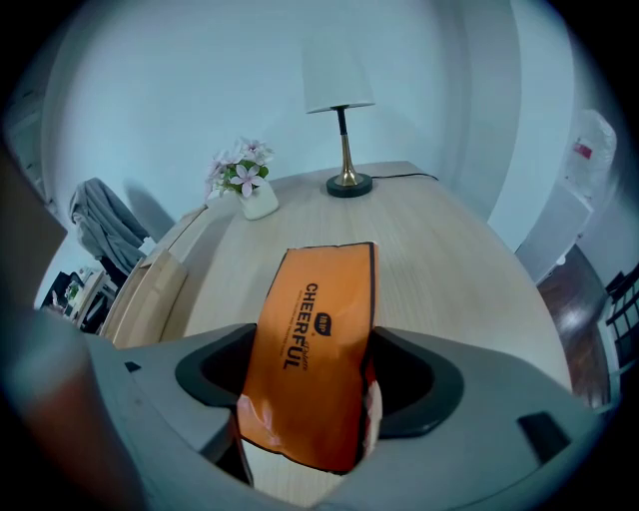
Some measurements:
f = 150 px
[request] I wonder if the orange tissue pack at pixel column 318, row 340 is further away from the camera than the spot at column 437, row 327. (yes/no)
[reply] no
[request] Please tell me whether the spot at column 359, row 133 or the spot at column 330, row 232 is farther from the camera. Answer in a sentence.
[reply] Of the two, the spot at column 359, row 133 and the spot at column 330, row 232, the farther is the spot at column 359, row 133.
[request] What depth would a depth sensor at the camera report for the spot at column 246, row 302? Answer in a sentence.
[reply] In this image, the depth of the spot at column 246, row 302 is roughly 0.210 metres.
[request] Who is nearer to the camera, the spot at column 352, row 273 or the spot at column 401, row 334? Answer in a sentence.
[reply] Of the spot at column 352, row 273 and the spot at column 401, row 334, the shallower in depth is the spot at column 401, row 334.
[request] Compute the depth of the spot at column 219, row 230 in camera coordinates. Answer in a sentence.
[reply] The camera sees the spot at column 219, row 230 at a depth of 0.397 metres.
